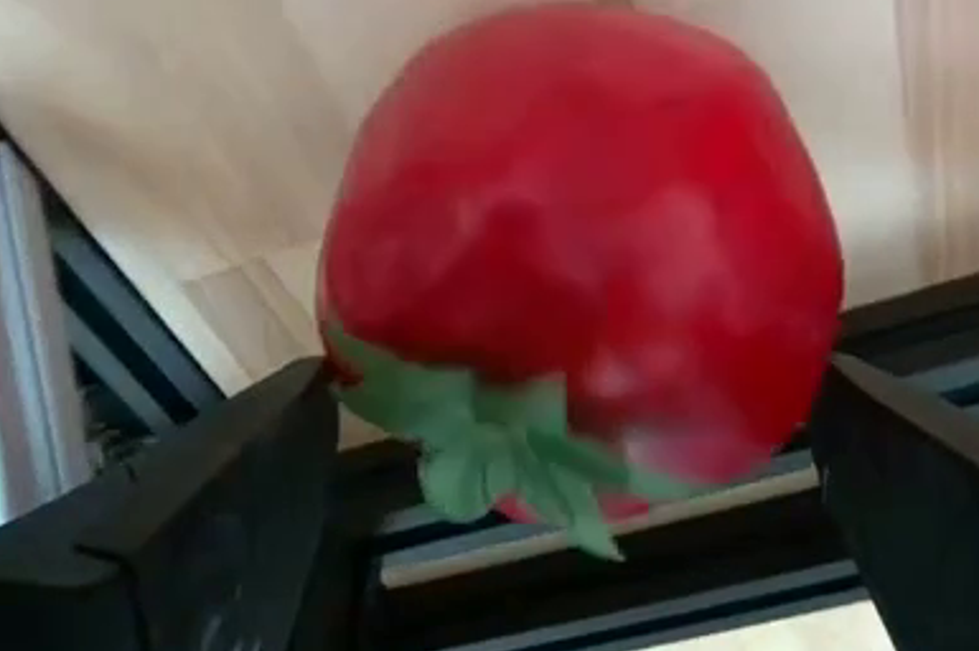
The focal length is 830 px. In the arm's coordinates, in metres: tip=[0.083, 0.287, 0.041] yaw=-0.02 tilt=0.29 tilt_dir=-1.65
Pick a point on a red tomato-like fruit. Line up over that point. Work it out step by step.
Red tomato-like fruit: at (578, 288)
Going straight down, the gripper lands at: (579, 396)
Gap right in the picture ~ -0.001 m
Gap up in the picture ~ 0.023 m
Picture right, in the arm's axes = (cos(yaw), sin(yaw)) = (cos(-0.02), sin(-0.02)) = (1.000, -0.020)
Picture up, in the arm's axes = (-sin(yaw), cos(yaw)) = (0.020, 1.000)
Move = gap right * picture right + gap up * picture up = -0.001 * (1.000, -0.020) + 0.023 * (0.020, 1.000) = (-0.001, 0.023) m
New position = tip + move = (0.083, 0.287) + (-0.001, 0.023) = (0.082, 0.310) m
Length of the move = sqrt((-0.001)**2 + 0.023**2) = 0.023 m
Lined up to begin with (within 0.02 m)? 0.023 >= 0.02, so no
